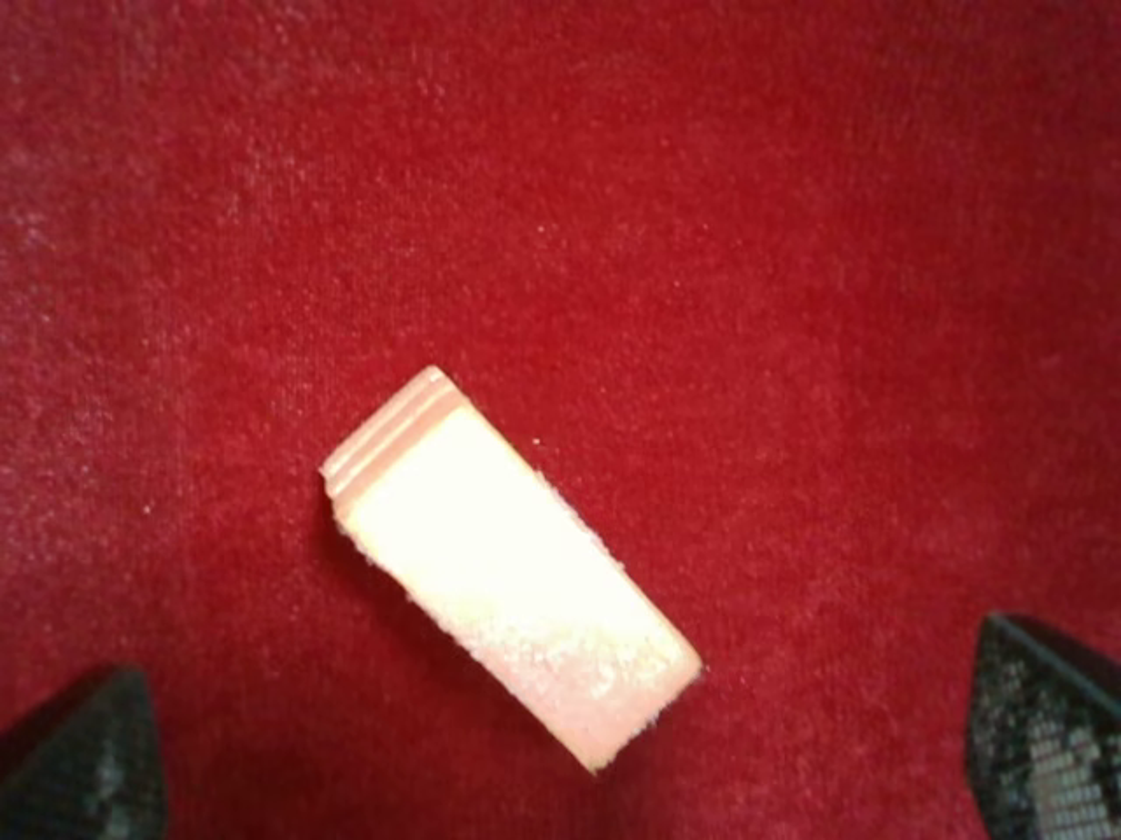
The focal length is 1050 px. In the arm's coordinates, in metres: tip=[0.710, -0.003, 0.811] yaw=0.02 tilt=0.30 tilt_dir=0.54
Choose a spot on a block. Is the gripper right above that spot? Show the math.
Block: pixel (438, 499)
Where the gripper would land: (510, 556)
Offset right in the picture ≈ -0.011 m
Offset up in the picture ≈ 0.010 m
Picture right, in the arm's axes = (cos(yaw), sin(yaw)) = (cos(0.02), sin(0.02)) = (1.000, 0.020)
Picture up, in the arm's axes = (-sin(yaw), cos(yaw)) = (-0.020, 1.000)
Move = offset right * picture right + offset up * picture up = -0.011 * (1.000, 0.020) + 0.010 * (-0.020, 1.000) = (-0.011, 0.010) m
Target = tip + move = (0.710, -0.003) + (-0.011, 0.010) = (0.699, 0.007) m
Distance to move = sqrt((-0.011)^2 + 0.010^2) = 0.015 m
Lined up (within 0.02 m)? 0.015 < 0.02, so yes
